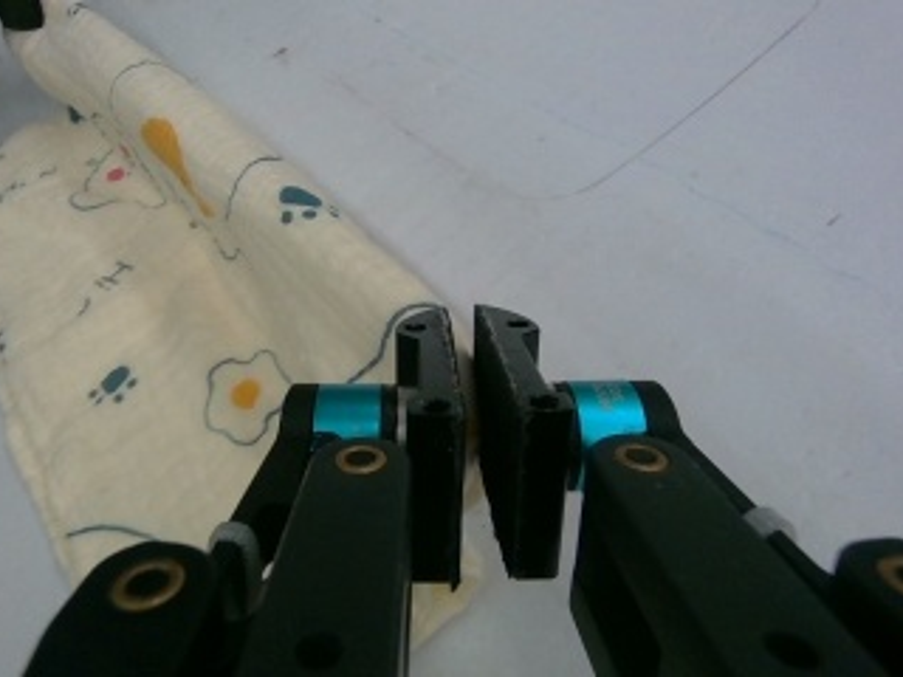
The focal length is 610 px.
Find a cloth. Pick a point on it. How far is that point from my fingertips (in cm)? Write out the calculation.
Where the fingertips would meet: pixel (445, 385), depth: about 11.2 cm
Cloth: pixel (176, 277), depth: about 21.0 cm
Forward = object depth - fingertip depth = 21.0 - 11.2 = 9.8 cm
Right of the fingertips: about -8.4 cm
Down from the fingertips: about -3.0 cm
Straight-line distance = sqrt(forward^2 + right^2 + down^2) = sqrt(9.8^2 + (-8.4)^2 + (-3.0)^2) = 13.3 cm
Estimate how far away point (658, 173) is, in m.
0.179
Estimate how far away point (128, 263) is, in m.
0.223
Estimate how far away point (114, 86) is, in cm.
23.3
